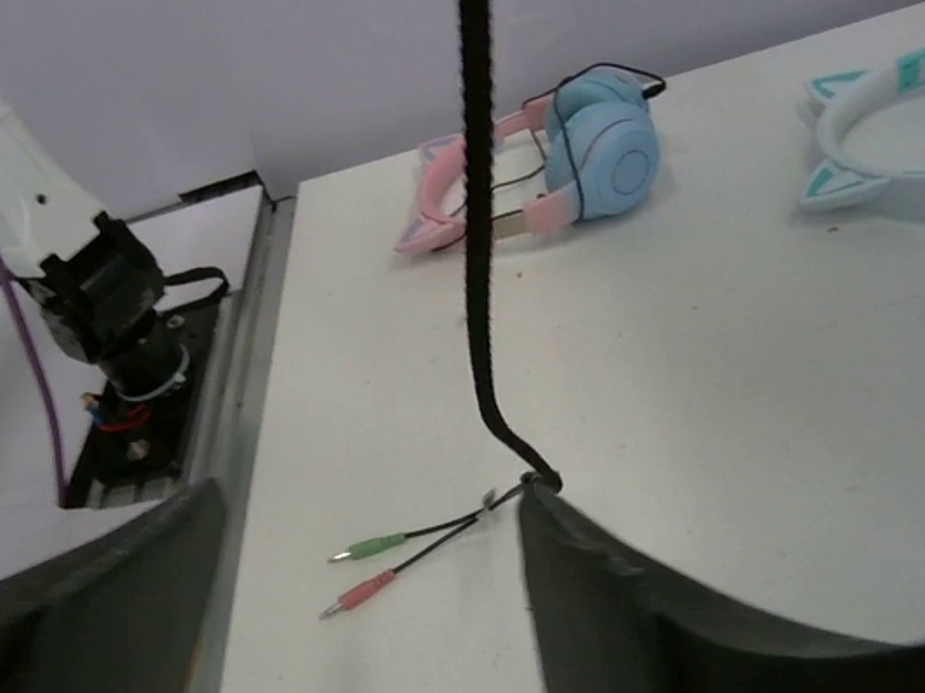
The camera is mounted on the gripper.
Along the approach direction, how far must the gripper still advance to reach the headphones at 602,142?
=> about 38.9 cm
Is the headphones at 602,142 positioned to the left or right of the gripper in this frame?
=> right
